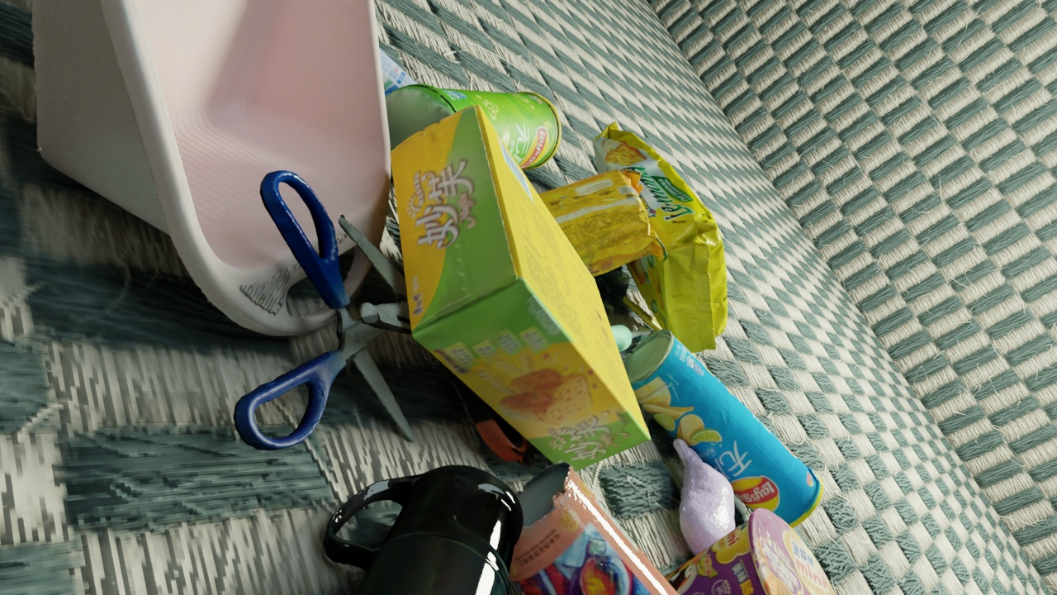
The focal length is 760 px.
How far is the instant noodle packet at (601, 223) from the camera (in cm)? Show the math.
Edges: (546, 206), (640, 176)
Actual size parallel to the image plane ≈ 9.1 cm
Apparent size = √((640 − 546)² + (206 − 176)²) = 99 px
Distance from the camera = focal length × actual size / apparent size = 760 × 9.1 / 99 = 69.9 cm
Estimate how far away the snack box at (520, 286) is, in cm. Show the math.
Edges: (395, 147), (603, 459)
Actual size parallel to the image plane ≈ 24.7 cm
Apparent size = √((603 − 395)² + (459 − 147)²) = 375 px
Distance from the camera = focal length × actual size / apparent size = 760 × 24.7 / 375 = 50.1 cm
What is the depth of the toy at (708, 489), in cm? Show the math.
Edges: (685, 441), (694, 554)
Actual size parallel to the image plane ≈ 9.6 cm
Apparent size = √((694 − 685)² + (554 − 441)²) = 113 px
Distance from the camera = focal length × actual size / apparent size = 760 × 9.6 / 113 = 64.6 cm
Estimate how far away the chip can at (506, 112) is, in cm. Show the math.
Edges: (387, 120), (561, 133)
Actual size parallel to the image plane ≈ 14.0 cm
Apparent size = √((561 − 387)² + (133 − 120)²) = 174 px
Distance from the camera = focal length × actual size / apparent size = 760 × 14.0 / 174 = 61.1 cm
